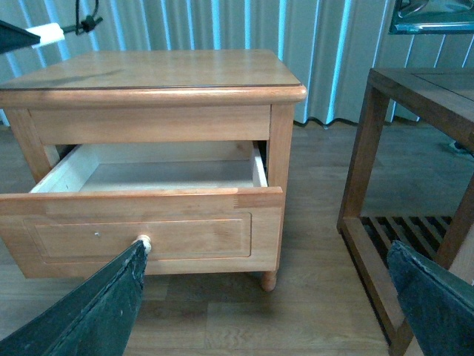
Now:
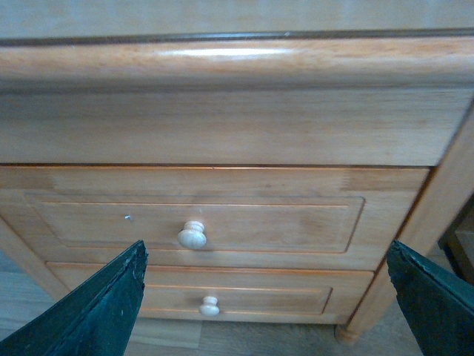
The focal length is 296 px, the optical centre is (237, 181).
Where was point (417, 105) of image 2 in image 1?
[250, 112]
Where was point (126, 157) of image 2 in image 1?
[132, 139]
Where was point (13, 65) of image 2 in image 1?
[95, 96]
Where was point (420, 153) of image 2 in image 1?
[259, 133]
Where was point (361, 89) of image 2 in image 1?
[227, 106]
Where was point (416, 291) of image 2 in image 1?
on the gripper
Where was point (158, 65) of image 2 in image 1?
[151, 96]
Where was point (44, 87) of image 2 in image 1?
[104, 104]
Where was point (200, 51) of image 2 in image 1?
[166, 91]
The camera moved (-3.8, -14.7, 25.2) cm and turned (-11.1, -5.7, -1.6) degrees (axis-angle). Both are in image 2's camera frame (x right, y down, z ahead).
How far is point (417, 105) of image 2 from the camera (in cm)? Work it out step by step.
In image 1: (250, 112)
Lens distortion: small
With the camera's turn undone = (250, 112) rotated by (11.1, 5.7, 1.6) degrees = (285, 48)
Parallax in x = 285 − 417 = -132 px
Pixels from centre = 285 − 237 = 48 px
Depth = (focal length × move right − pixels from centre × move ahead) ÷ parallax = (296 × (-3.8) − 48 × 25.2) ÷ (-132) = (-1124.8 − 1209.6) ÷ (-132) = -2334.4 ÷ (-132) = 17.7 cm
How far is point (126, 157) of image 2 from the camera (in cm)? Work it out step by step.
In image 1: (132, 139)
Lens distortion: small
With the camera's turn undone = (132, 139) rotated by (11.1, 5.7, 1.6) degrees = (162, 78)
Parallax in y = 78 − 157 = -79 px
Pixels from centre = 78 − 181 = -103 px
Depth = (focal length × move down − pixels from centre × move ahead) ÷ parallax = (296 × (-14.7) − (-103) × 25.2) ÷ (-79) = (-4351.2 − (-2595.6)) ÷ (-79) = -1755.6 ÷ (-79) = 22.2 cm
